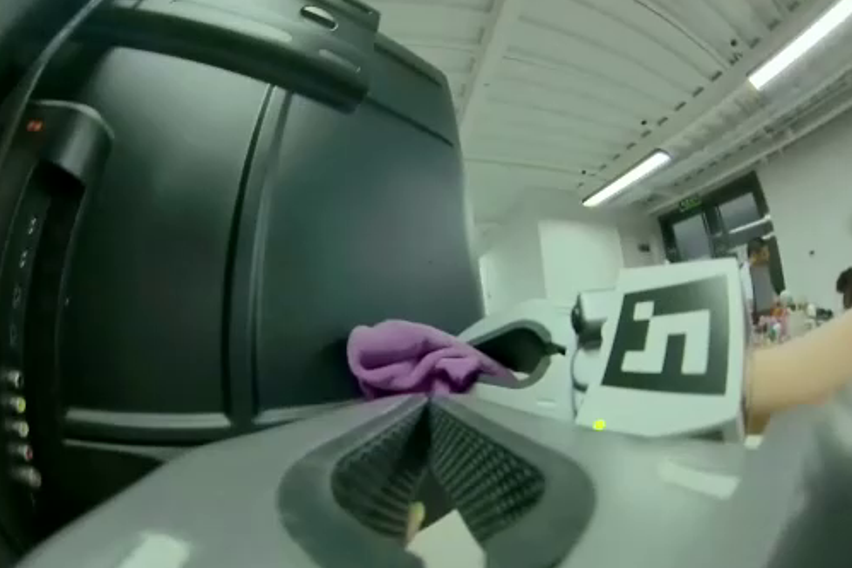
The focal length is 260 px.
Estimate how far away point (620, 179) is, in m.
2.12
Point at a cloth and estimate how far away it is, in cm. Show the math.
Pixel: (405, 357)
Opposite edges: (347, 361), (481, 352)
Size in the image = √((481 − 347)² + (361 − 352)²) = 134 px
True size ≈ 9.8 cm
Depth = focal length × true size / size in the image = 260 × 9.8 / 134 = 19.0 cm
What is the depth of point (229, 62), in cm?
10.8
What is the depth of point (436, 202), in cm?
30.3
